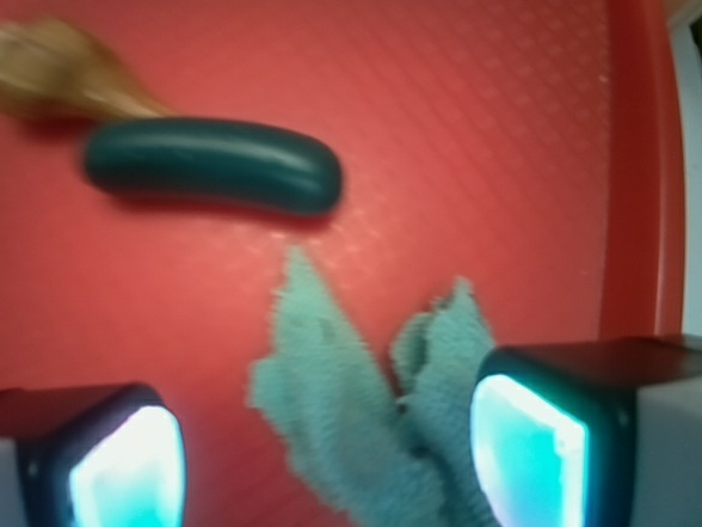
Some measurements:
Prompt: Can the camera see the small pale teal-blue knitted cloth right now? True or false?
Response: true

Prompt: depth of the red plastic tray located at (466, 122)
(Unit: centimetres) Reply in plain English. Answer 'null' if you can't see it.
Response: From the lens, the red plastic tray located at (466, 122) is about 13.2 cm away.

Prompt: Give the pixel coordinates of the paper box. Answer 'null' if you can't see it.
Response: null

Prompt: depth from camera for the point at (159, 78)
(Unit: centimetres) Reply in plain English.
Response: The range from the camera to the point at (159, 78) is 12.0 cm.

